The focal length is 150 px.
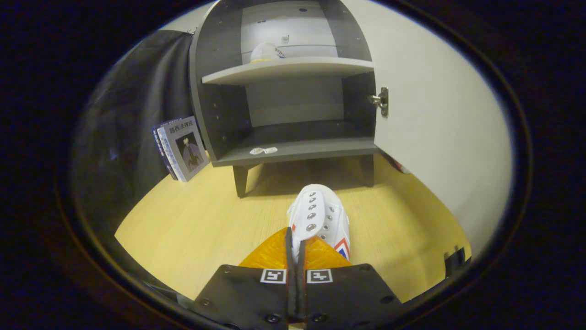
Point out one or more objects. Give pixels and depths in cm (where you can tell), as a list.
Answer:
- grey shoe cabinet [293, 146]: 30.4 cm
- book [183, 147]: 45.5 cm
- yellow wooden floor [192, 228]: 27.0 cm
- metal hinge [382, 100]: 20.9 cm
- white sneaker [320, 216]

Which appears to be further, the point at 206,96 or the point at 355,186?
the point at 355,186

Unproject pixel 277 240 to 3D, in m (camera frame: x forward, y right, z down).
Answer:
(0.121, -0.017, 0.072)

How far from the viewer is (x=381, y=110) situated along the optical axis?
0.730ft

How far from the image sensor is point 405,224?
0.23 meters

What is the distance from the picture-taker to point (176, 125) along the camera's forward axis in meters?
0.40

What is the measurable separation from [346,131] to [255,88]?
1.199 feet

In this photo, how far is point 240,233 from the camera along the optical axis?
26.6 centimetres

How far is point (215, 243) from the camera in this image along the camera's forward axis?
0.24 m

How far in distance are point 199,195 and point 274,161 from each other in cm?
30.3

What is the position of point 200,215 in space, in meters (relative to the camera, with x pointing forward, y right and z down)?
(0.314, -0.249, 0.131)

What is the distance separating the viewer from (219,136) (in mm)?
303

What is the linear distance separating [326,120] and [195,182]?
1.837ft

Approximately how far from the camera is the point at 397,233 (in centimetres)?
21.4

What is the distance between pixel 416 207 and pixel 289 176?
354 mm

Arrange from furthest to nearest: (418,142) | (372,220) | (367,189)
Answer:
(367,189) → (372,220) → (418,142)

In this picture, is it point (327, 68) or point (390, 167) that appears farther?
point (390, 167)

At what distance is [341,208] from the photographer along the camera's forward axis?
0.572 feet
